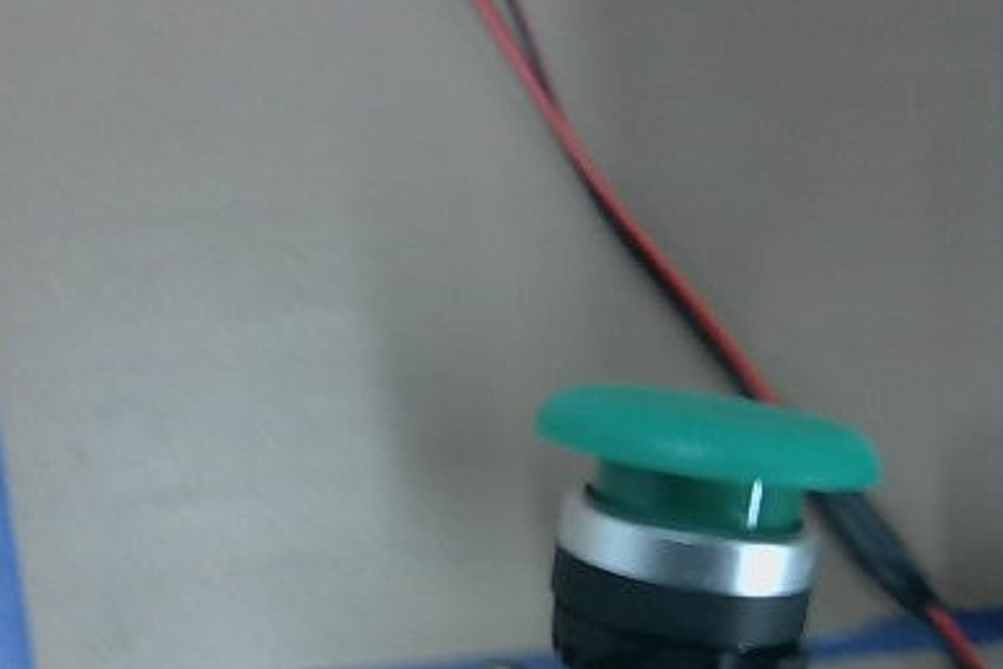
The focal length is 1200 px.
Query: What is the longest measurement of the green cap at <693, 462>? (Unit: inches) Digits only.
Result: 1.4
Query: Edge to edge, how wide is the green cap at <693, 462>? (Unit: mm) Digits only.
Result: 16
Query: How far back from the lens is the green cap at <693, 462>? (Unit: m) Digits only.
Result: 0.135
